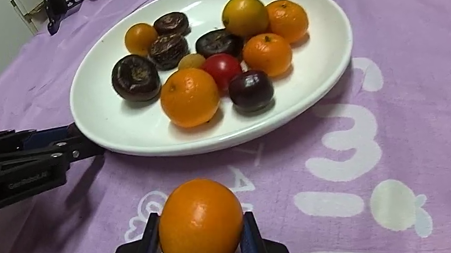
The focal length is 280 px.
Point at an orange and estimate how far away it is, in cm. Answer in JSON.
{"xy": [200, 219], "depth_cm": 10.2}
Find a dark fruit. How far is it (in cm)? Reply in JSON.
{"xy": [135, 79], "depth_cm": 22.3}
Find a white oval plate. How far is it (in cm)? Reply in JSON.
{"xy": [122, 128], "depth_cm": 22.5}
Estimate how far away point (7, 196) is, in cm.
13.0
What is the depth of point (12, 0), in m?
1.087
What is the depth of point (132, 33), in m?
0.263
